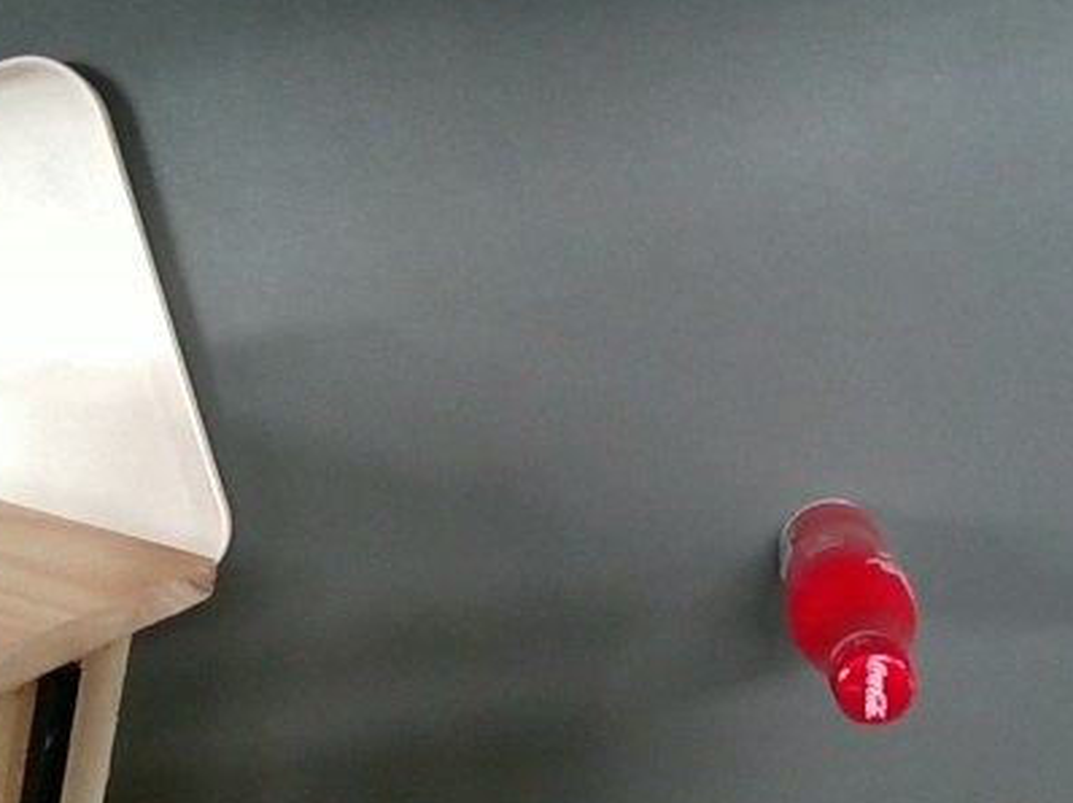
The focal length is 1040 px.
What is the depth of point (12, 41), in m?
0.506
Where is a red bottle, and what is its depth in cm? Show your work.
Position in the image: (850, 596)
Endpoints: (791, 621), (914, 604)
Size in the image = sqrt((914 - 791)^2 + (621 - 604)^2) = 124 px
Physical size ≈ 4.9 cm
Depth = focal length * physical size / size in the image = 1040 * 4.9 / 124 = 41.1 cm
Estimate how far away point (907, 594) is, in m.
0.426
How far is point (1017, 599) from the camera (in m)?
0.534
